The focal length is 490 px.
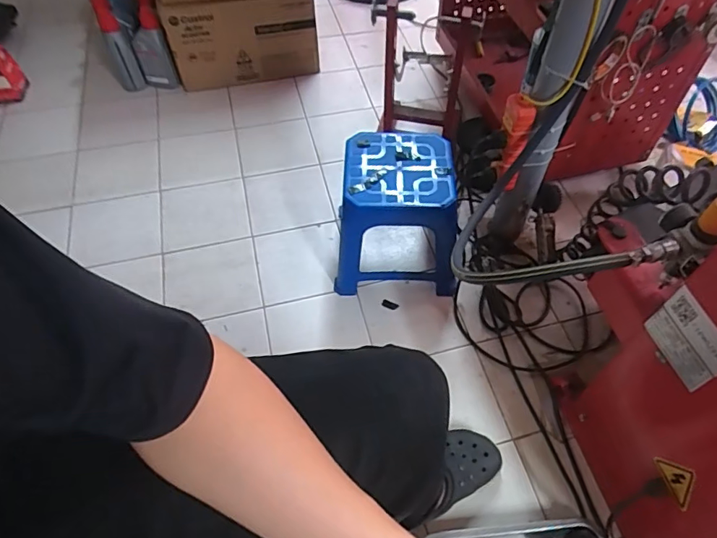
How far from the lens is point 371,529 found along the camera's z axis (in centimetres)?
32.4

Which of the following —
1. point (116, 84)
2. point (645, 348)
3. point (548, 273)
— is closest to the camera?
point (548, 273)

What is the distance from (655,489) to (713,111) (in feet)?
4.16

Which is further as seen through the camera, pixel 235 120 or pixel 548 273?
pixel 235 120

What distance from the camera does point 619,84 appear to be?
0.99 meters

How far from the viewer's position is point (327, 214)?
4.051ft

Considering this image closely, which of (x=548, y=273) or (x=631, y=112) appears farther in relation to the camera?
(x=631, y=112)

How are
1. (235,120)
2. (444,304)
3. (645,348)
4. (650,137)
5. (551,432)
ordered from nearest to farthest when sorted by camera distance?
(645,348), (551,432), (444,304), (650,137), (235,120)

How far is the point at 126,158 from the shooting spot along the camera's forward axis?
1400 millimetres

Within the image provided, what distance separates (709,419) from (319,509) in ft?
3.71

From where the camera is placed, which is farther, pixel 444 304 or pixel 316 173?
pixel 316 173

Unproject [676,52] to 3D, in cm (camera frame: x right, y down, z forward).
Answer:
(65.0, -44.4, 95.0)

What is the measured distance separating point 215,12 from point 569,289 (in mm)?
1206

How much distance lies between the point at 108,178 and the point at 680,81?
144.1 cm

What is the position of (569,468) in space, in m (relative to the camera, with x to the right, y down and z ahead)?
(0.385, 0.363, 0.862)

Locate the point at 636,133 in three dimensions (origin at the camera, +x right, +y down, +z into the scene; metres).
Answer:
(0.693, -0.338, 1.167)

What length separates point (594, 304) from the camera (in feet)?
3.48

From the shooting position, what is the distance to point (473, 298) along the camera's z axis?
3.501 ft

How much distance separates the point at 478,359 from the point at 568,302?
0.880 ft

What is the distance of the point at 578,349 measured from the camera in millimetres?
997

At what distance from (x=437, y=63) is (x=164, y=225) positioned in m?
0.90

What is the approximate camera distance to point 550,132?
2.883 ft

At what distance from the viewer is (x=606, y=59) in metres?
0.92
